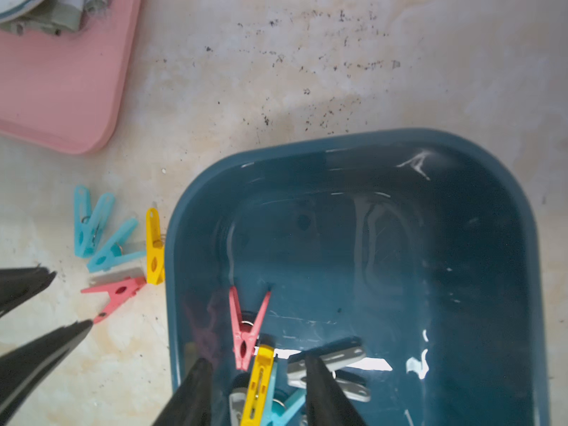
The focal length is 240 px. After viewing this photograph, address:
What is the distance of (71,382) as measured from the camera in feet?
0.641

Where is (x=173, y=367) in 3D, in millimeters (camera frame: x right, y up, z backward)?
(-58, -76, -117)

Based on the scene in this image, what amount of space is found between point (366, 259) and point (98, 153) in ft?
0.772

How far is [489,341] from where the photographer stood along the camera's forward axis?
13.4cm

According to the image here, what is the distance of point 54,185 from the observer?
7.84 inches

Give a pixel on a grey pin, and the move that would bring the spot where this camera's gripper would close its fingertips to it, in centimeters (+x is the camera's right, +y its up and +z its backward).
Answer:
[343, 357], offset (5.0, -4.2, -7.7)

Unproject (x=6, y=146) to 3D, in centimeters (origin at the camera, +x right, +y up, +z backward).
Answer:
(-26.5, 5.9, -20.4)

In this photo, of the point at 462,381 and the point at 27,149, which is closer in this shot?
the point at 462,381

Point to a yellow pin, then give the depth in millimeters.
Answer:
(258, 387), 169 millimeters

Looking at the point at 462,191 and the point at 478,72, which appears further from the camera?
the point at 478,72

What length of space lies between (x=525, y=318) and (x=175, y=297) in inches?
6.39

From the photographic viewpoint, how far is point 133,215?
0.629ft

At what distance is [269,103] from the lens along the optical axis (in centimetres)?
18.3

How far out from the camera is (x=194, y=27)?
0.617 feet

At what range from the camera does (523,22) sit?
16.8cm

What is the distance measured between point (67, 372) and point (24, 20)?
0.296 m

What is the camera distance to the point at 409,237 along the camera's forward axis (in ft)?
0.566

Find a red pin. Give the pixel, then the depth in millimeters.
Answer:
[247,328], 177 millimeters

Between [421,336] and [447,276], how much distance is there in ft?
0.143

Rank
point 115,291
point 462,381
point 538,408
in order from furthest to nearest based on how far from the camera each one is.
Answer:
point 115,291 > point 462,381 > point 538,408
